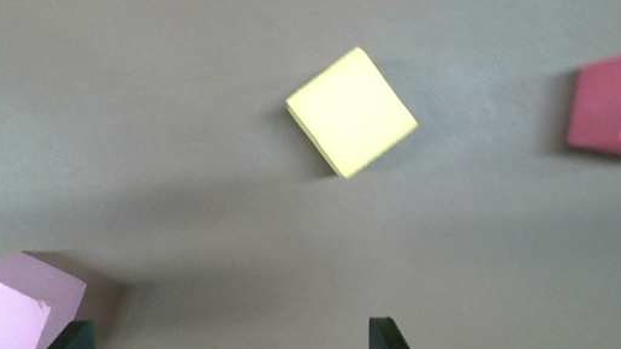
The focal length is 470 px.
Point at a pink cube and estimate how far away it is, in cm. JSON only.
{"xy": [610, 99], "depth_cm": 30.5}
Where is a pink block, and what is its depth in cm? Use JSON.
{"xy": [18, 302], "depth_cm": 31.7}
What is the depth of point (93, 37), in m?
0.37
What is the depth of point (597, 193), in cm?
34.5
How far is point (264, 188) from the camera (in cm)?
36.3
